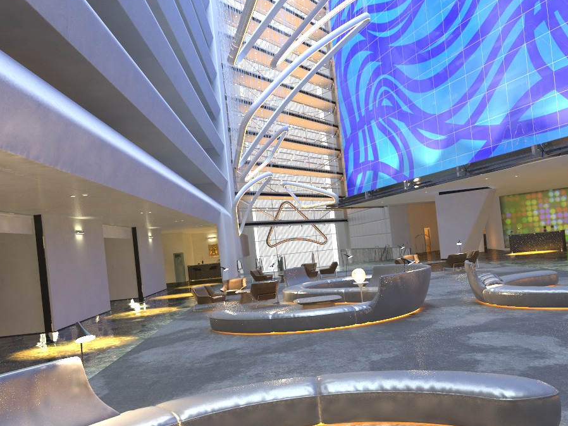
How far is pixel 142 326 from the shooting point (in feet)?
50.1

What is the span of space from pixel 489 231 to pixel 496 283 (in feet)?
101

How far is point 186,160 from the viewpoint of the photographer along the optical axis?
96.6 ft

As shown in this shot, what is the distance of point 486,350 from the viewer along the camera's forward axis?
800 centimetres

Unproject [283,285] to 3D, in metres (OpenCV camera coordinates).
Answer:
(-0.01, 3.30, 25.29)

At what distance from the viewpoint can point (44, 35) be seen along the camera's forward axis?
39.8ft

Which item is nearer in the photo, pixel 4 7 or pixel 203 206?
pixel 4 7

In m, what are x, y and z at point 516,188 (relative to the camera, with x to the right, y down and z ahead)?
(14.61, -1.55, 35.11)

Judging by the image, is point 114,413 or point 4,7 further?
point 4,7

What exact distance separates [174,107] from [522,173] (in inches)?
683

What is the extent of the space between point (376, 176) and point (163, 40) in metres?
21.4

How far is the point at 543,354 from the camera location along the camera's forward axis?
7.42m

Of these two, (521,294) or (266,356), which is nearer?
(266,356)

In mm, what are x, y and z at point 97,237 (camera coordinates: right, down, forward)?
(-6982, 932, 21123)

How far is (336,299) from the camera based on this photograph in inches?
534

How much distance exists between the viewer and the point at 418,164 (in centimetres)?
3286

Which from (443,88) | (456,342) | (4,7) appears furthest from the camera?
(443,88)

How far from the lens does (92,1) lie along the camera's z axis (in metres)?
16.2

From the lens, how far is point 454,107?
29.2 metres

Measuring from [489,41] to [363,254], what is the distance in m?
31.9

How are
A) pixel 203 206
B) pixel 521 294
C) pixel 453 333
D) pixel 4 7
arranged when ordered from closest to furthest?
pixel 453 333
pixel 4 7
pixel 521 294
pixel 203 206

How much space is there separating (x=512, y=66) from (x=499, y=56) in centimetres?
103

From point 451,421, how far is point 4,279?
14908mm
